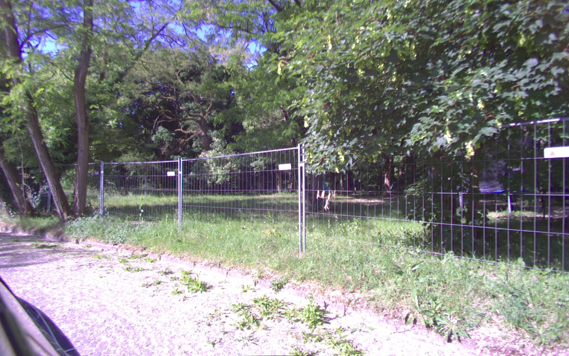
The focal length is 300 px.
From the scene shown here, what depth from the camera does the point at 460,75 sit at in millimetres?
2914

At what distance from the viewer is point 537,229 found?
708 centimetres

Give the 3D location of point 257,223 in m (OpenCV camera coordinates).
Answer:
(-0.69, 1.36, 8.95)

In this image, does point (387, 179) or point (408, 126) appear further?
point (387, 179)

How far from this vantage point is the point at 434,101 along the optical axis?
298 centimetres

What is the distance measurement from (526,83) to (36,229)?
11.7m

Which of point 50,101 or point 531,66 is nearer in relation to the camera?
point 531,66

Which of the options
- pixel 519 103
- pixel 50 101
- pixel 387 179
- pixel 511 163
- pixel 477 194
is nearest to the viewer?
pixel 519 103

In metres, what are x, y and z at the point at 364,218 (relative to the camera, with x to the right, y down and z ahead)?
(2.77, 1.32, 9.66)

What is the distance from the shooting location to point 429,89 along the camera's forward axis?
2942 millimetres

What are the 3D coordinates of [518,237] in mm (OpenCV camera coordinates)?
(4418, 1088, 5472)

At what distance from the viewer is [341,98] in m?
3.94

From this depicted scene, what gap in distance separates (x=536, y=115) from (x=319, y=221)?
6.61 meters

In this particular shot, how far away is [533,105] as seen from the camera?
310 cm

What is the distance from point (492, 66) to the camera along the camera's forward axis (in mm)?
2591

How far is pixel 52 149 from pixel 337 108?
10.8 metres

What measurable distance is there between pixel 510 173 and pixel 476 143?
224cm

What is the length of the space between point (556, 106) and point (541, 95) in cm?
38

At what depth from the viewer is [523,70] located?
2.78 metres

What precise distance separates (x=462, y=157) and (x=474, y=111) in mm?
2091

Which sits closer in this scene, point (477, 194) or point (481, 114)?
point (481, 114)

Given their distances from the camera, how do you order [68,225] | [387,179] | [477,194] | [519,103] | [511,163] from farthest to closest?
[387,179] > [68,225] > [477,194] > [511,163] > [519,103]

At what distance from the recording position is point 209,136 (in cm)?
3093
